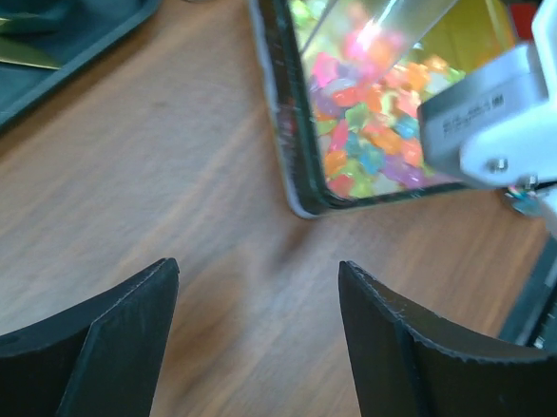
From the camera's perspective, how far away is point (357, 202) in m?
0.201

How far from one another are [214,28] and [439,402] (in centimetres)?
24.9

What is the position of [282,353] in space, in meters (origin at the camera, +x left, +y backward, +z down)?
(-0.003, -0.222, 0.087)

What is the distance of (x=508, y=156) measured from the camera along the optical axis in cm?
10.7

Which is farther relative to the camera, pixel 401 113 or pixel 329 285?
pixel 401 113

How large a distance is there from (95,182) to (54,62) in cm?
7.3

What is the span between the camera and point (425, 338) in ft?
0.243

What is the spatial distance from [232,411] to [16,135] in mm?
193

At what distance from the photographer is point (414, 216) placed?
0.268 metres

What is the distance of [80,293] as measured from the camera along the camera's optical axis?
195mm

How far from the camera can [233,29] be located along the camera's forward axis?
24.9cm

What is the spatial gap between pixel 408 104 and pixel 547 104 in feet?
0.633

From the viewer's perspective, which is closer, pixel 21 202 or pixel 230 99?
pixel 21 202

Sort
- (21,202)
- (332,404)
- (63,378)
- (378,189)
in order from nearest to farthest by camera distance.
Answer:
1. (63,378)
2. (21,202)
3. (332,404)
4. (378,189)

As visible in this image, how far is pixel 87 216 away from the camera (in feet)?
0.665

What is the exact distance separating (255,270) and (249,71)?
13.1 cm

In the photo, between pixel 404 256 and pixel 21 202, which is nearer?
pixel 21 202

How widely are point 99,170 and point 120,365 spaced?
5.69 inches

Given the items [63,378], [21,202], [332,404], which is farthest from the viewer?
[332,404]

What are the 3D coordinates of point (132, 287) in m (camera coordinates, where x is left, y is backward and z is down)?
(0.043, -0.109, 0.023)

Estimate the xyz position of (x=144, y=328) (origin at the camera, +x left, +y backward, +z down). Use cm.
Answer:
(4.0, -11.1, 3.6)

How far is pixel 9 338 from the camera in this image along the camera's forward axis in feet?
0.241

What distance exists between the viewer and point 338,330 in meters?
0.235
